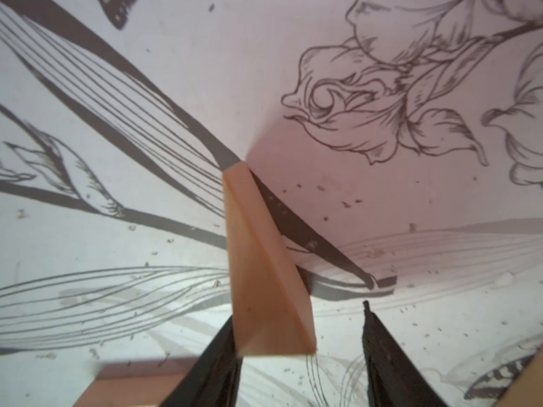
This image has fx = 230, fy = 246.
EE-frame delta to the tan wedge seen at (263, 278) - left by 13 millimeters, up by 34 millimeters, back by 9 millimeters
